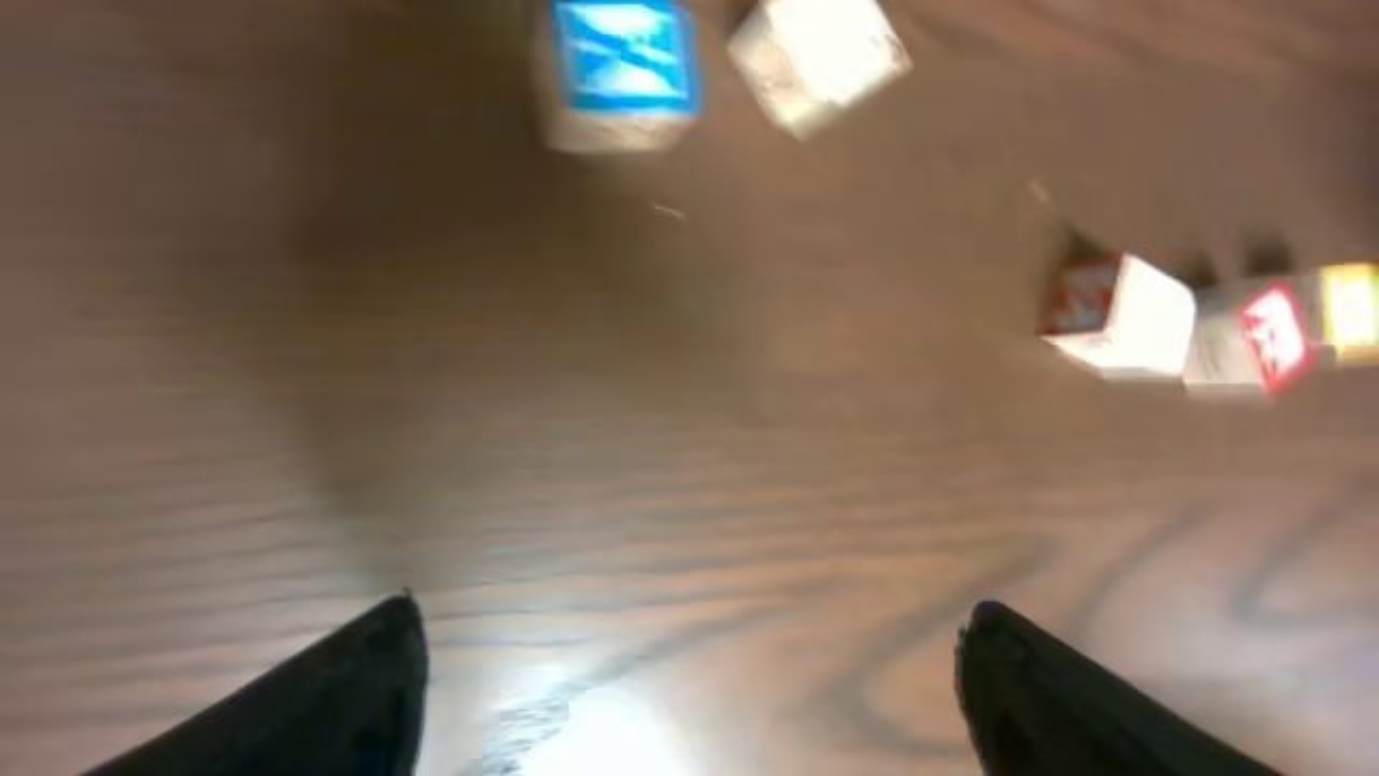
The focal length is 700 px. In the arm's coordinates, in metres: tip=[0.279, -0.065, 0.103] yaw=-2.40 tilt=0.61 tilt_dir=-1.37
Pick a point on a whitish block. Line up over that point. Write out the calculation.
Whitish block: pixel (815, 50)
Where the gripper would land: (558, 525)
Error right in the image ≈ 0.063 m
Error up in the image ≈ 0.134 m
Image right, in the arm's axes = (cos(yaw), sin(yaw)) = (cos(-2.40), sin(-2.40)) = (-0.737, -0.675)
Image up, in the arm's axes = (-sin(yaw), cos(yaw)) = (0.675, -0.737)
Move = error right × image right + error up × image up = 0.063 × (-0.737, -0.675) + 0.134 × (0.675, -0.737) = (0.044, -0.141) m
New position = tip + move = (0.279, -0.065) + (0.044, -0.141) = (0.323, -0.206) m
Distance to move = √(0.044² + (-0.141)²) = 0.148 m
Already lined up (within 0.02 m)? 0.148 ≥ 0.02, so no
